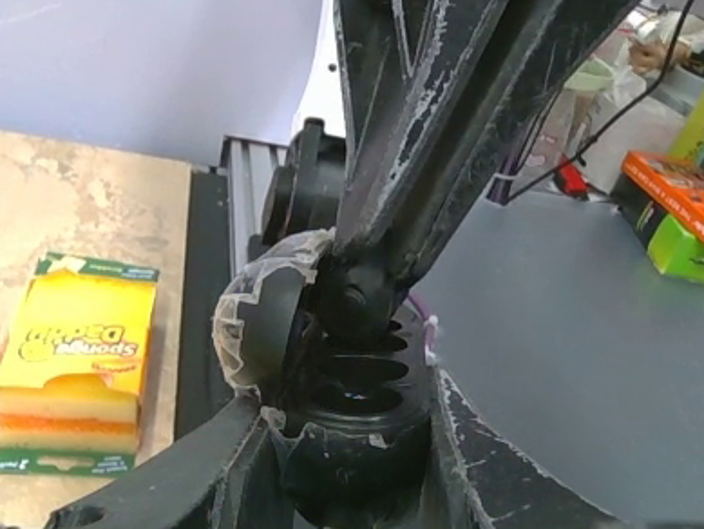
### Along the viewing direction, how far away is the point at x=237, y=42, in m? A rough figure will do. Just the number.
0.69

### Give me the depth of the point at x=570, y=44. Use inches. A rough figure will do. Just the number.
5

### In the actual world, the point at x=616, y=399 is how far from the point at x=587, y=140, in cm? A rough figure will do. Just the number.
40

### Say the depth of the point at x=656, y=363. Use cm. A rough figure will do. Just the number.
60

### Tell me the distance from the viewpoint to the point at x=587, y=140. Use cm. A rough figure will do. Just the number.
84

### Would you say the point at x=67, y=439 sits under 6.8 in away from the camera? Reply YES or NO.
NO

